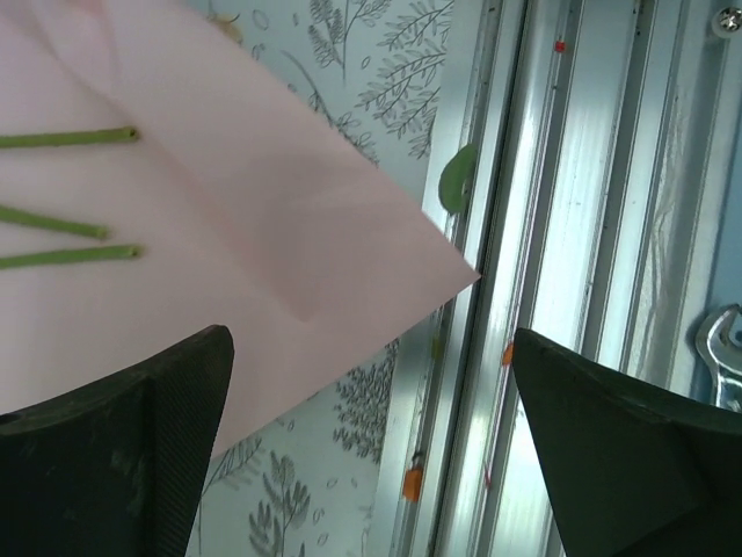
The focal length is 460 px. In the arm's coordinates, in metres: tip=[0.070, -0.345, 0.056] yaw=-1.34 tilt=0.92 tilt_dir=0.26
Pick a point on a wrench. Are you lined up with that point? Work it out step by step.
Wrench: at (725, 348)
Where the gripper would land if lowered straight down: (375, 328)
Offset right in the picture: about 0.141 m
Offset up in the picture: about -0.007 m
Picture right, in the arm's axes = (cos(yaw), sin(yaw)) = (cos(-1.34), sin(-1.34)) = (0.229, -0.973)
Picture up, in the arm's axes = (-sin(yaw), cos(yaw)) = (0.973, 0.229)
Move = offset right * picture right + offset up * picture up = 0.141 * (0.229, -0.973) + (-0.007) * (0.973, 0.229) = (0.025, -0.139) m
Target = tip + move = (0.070, -0.345) + (0.025, -0.139) = (0.095, -0.484) m
Distance to move = sqrt(0.025^2 + (-0.139)^2) = 0.141 m
Lined up (within 0.02 m)? 0.141 >= 0.02, so no
